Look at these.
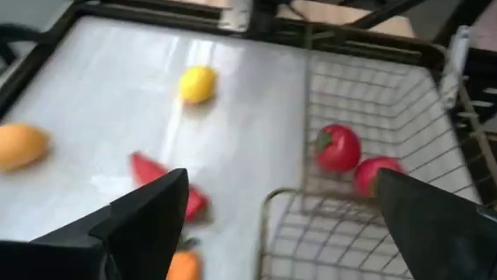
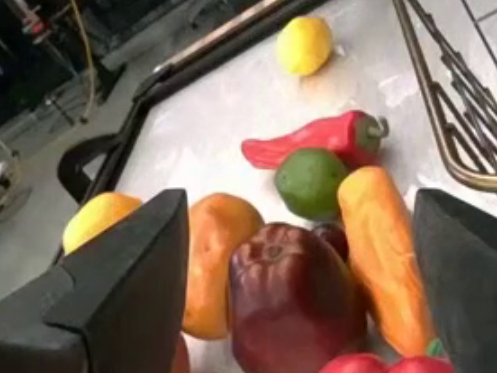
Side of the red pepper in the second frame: right.
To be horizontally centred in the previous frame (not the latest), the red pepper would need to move right.
